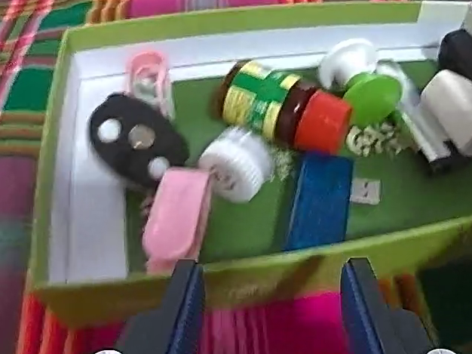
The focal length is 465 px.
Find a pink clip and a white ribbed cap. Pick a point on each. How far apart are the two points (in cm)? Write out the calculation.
Pink clip: at (176, 216), depth ≈ 16.1 cm
White ribbed cap: at (237, 163), depth ≈ 17.8 cm
Offset in the image plane ≈ 2.8 cm
Depth offset = 17.8 − 16.1 = 1.7 cm
Distance = √(offset in the image plane² + depth offset²) = √(2.8² + 1.7²) = 3.3 cm
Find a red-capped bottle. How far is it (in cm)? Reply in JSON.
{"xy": [288, 110], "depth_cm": 19.6}
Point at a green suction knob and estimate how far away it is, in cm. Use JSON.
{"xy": [372, 91], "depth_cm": 21.1}
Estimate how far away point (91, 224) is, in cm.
18.3
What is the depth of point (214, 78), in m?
0.249
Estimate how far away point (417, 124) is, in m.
0.220
